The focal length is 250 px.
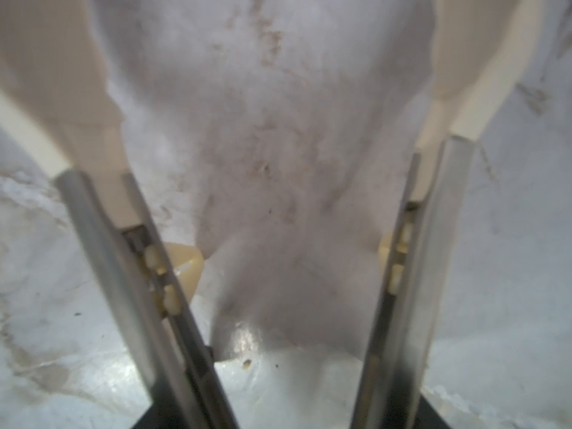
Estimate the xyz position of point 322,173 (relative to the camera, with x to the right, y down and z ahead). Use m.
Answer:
(0.013, -0.014, 0.089)

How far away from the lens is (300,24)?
80 millimetres

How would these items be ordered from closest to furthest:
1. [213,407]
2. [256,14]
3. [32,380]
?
[213,407] < [256,14] < [32,380]

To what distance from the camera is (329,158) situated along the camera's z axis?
0.088m

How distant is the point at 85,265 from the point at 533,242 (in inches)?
6.64

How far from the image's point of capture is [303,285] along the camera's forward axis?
96mm

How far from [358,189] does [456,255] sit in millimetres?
46

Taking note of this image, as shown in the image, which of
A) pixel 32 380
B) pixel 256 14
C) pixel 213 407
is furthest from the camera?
pixel 32 380

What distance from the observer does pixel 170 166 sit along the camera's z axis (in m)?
0.087

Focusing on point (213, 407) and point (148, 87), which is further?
point (148, 87)

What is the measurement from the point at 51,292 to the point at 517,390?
193 mm

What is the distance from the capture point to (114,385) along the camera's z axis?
10.1 centimetres

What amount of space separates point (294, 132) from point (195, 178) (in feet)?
0.122

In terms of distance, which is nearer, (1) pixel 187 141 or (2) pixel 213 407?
(2) pixel 213 407

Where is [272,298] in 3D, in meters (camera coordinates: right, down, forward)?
(-0.005, 0.030, 0.097)

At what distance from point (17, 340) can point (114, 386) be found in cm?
3.9

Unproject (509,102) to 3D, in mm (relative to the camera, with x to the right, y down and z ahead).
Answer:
(78, -37, 86)

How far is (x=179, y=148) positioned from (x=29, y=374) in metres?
0.102

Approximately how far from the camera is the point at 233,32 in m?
0.080

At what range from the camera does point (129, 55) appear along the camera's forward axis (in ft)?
0.263

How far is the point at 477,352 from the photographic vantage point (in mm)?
103

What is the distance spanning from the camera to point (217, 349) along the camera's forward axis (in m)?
0.100
